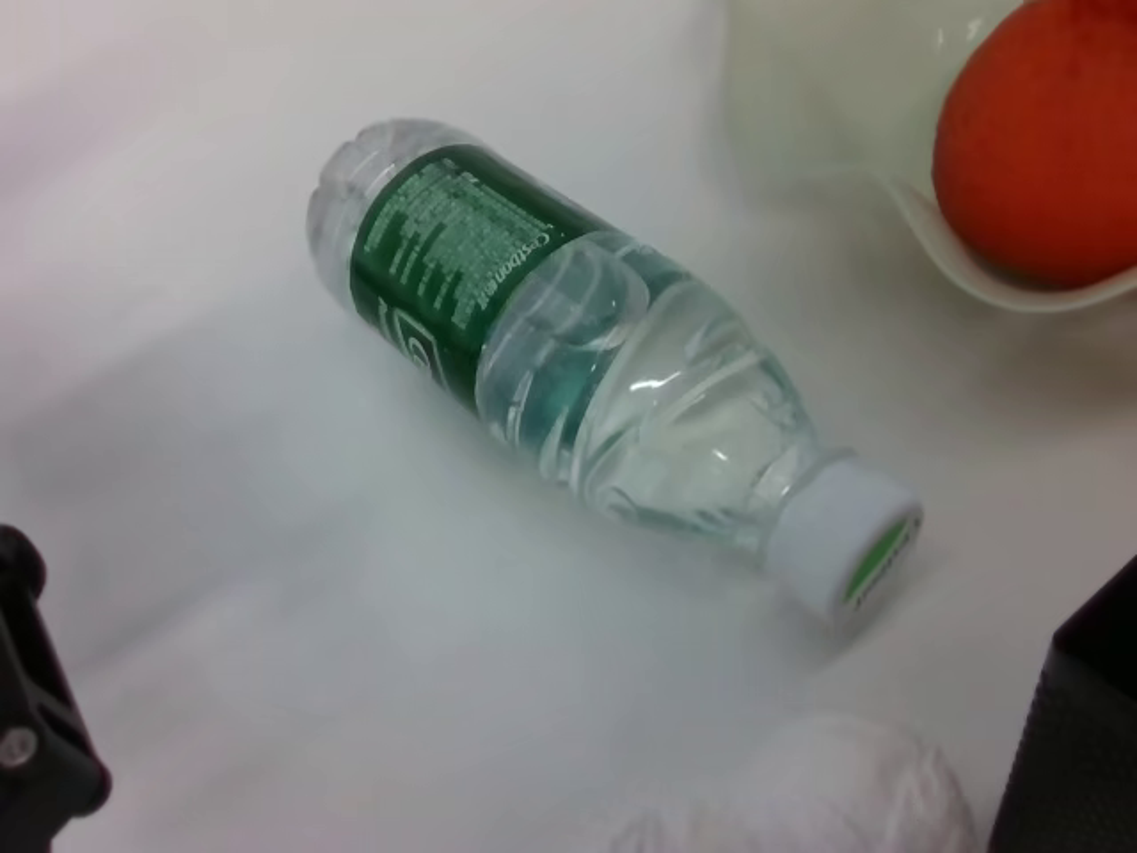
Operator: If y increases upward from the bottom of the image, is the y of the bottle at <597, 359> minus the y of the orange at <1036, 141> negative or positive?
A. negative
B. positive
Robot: A.
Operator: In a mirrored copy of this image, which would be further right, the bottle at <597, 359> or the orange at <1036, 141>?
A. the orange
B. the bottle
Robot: B.
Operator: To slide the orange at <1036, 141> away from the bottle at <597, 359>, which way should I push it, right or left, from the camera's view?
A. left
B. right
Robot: B.
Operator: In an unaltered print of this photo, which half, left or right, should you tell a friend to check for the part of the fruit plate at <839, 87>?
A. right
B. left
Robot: A.
